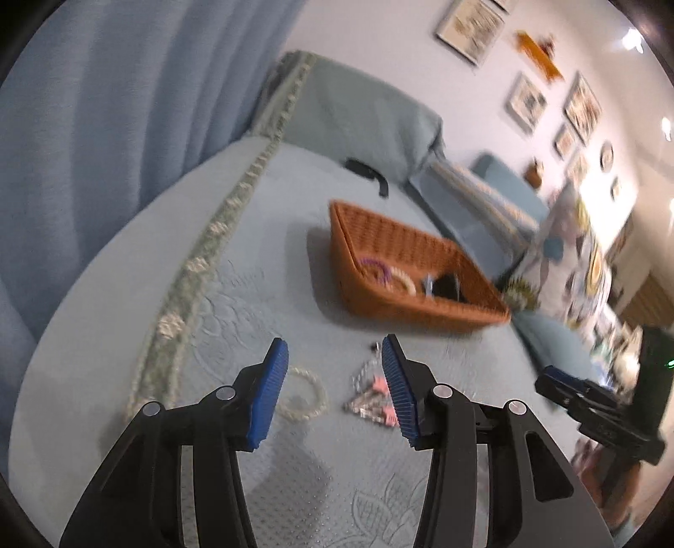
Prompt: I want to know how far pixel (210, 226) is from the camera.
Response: 31.6 centimeters.

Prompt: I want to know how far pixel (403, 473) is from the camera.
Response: 16.6 centimeters.

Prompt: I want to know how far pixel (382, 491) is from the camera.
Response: 14.9 centimeters.

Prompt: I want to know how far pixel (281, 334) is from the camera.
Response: 23.4 centimeters.

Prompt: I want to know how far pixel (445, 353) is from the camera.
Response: 30.8 centimeters.

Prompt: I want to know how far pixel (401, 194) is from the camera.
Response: 101.0 centimeters.

